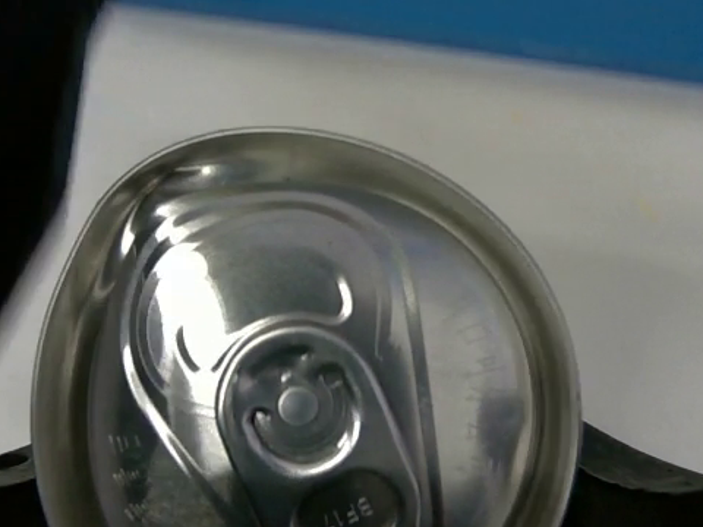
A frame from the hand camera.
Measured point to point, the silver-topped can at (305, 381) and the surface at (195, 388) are 1.5 cm apart.
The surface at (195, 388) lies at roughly 7.9 cm from the camera.
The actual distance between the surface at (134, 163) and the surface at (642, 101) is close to 24.3 cm.
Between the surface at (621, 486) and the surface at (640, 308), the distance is 20.4 cm.
